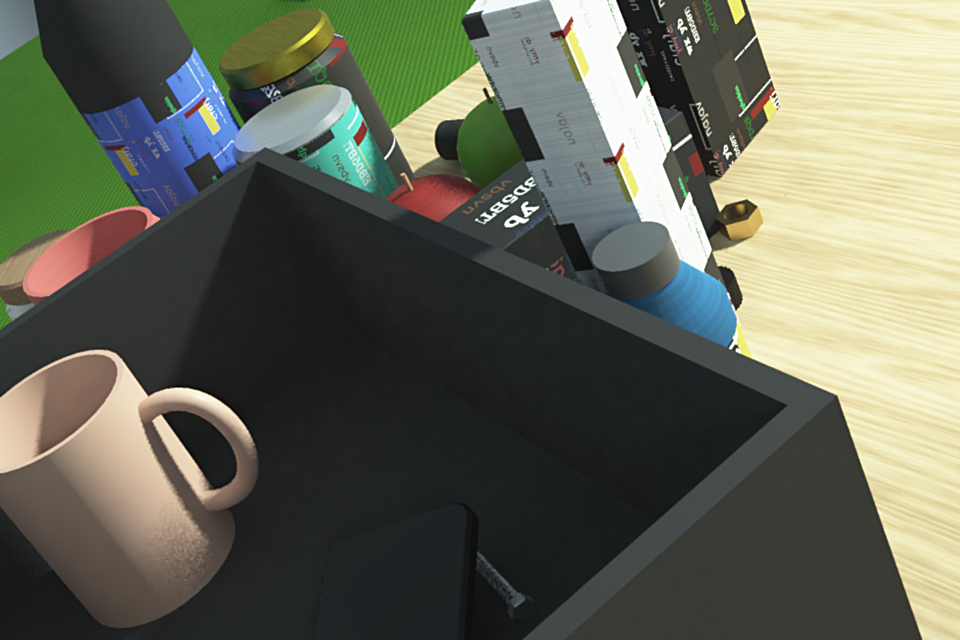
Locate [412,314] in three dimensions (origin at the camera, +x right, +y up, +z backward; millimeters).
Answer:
(-32, 3, -631)

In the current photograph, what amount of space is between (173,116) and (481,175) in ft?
0.58

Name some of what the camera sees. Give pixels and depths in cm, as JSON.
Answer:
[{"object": "nut", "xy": [739, 220], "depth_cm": 66.6}, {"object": "mug", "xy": [117, 486], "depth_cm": 58.3}]

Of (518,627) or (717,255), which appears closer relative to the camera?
(518,627)

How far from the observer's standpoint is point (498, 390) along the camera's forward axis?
0.60 meters

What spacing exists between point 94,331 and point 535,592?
27.1 centimetres

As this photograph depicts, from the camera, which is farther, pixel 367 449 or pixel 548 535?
pixel 367 449

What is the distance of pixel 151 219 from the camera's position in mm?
716

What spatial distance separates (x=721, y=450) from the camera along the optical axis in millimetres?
437

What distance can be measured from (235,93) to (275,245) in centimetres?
14.9

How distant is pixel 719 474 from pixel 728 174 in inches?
15.08

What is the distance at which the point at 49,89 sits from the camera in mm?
4364

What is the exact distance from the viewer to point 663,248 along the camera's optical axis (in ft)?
1.59

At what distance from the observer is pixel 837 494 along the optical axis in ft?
1.26

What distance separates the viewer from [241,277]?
0.70 meters

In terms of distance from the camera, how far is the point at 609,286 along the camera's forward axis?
0.49 metres

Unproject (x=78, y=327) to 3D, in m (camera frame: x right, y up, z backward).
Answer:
(-0.197, -0.004, -0.658)

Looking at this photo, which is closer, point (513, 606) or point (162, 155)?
point (513, 606)
